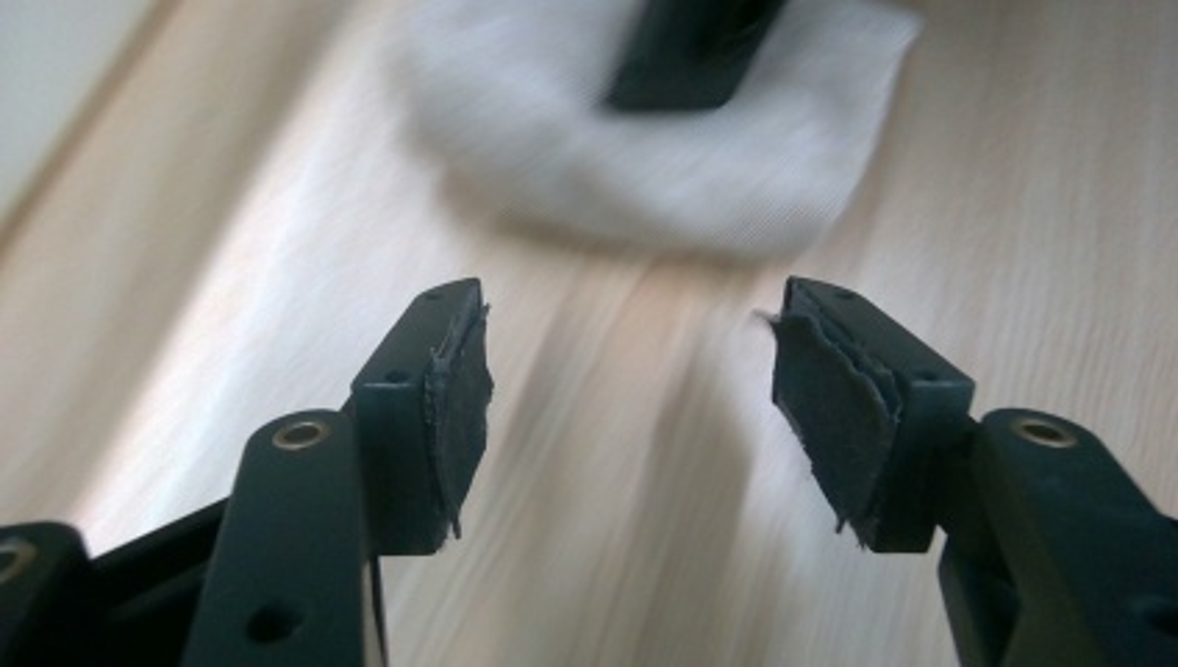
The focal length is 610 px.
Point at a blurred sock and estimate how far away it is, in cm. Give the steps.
Position in the image: (557, 126)
Endpoints: (418, 130), (879, 130)
Size in the image = 879 - 418 = 461 px
True size ≈ 10.7 cm
Depth = focal length × true size / size in the image = 610 × 10.7 / 461 = 14.2 cm
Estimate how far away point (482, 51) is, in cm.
14.5
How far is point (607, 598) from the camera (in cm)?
11.0
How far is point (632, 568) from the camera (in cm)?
11.1
